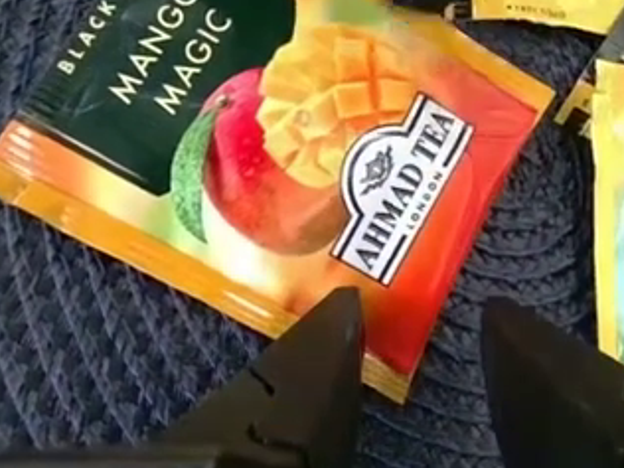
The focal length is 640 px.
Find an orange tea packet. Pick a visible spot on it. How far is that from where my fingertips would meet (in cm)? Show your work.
Where the fingertips would meet: pixel (426, 321), depth ≈ 11.0 cm
Orange tea packet: pixel (267, 133), depth ≈ 9.9 cm
Ahead = object depth - fingertip depth = 9.9 - 11.0 = -1.1 cm
Right of the fingertips ≈ -2.5 cm
Down from the fingertips ≈ -3.1 cm
Distance = √(ahead² + right² + down²) = √((-1.1)² + (-2.5)² + (-3.1)²) = 4.1 cm
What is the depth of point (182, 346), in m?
0.091
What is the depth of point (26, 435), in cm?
8.3
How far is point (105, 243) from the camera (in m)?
0.090
